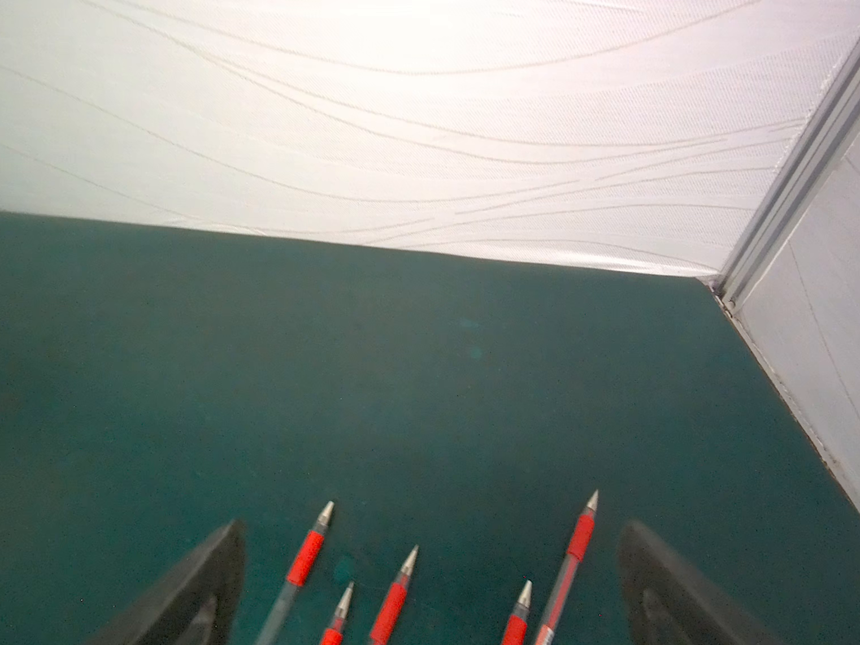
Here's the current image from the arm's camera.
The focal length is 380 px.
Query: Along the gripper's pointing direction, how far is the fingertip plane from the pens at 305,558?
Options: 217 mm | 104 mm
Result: 104 mm
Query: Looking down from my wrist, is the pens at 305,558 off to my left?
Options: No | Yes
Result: Yes
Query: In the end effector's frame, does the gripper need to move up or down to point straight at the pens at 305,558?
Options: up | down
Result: down
